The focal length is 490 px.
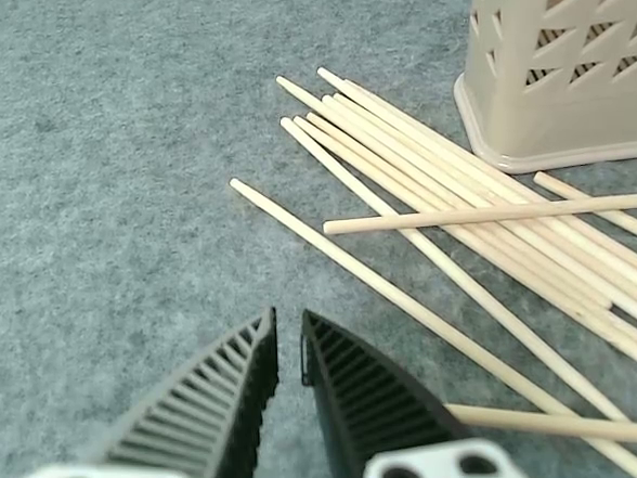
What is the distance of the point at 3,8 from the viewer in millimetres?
322

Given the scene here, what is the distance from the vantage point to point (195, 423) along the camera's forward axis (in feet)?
0.292

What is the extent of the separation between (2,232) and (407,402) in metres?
0.211

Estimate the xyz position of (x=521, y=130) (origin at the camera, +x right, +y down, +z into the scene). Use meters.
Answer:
(0.083, -0.044, 0.199)

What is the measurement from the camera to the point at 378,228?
199 mm

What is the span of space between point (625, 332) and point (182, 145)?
20.2 centimetres

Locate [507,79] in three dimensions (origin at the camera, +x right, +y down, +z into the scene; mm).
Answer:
(69, -58, 178)

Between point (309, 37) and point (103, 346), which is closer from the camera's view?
point (103, 346)

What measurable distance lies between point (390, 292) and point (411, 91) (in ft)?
0.361

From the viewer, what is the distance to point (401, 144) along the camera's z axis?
22.1cm

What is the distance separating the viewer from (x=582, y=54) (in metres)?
0.168

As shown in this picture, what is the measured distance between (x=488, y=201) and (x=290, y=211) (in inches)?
3.26

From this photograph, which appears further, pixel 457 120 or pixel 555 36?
pixel 457 120

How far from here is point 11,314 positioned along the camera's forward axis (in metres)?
0.203

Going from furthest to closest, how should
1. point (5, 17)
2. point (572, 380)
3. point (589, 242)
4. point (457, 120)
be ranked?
point (5, 17)
point (457, 120)
point (589, 242)
point (572, 380)

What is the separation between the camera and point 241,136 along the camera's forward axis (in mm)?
239

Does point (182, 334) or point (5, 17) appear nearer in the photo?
point (182, 334)

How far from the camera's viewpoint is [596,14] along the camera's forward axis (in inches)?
6.08

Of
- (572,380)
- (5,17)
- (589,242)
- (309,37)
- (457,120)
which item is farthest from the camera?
(5,17)

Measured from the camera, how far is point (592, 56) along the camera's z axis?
169 millimetres

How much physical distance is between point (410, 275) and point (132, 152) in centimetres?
14.8

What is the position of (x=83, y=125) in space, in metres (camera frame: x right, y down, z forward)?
(-0.121, -0.059, 0.255)
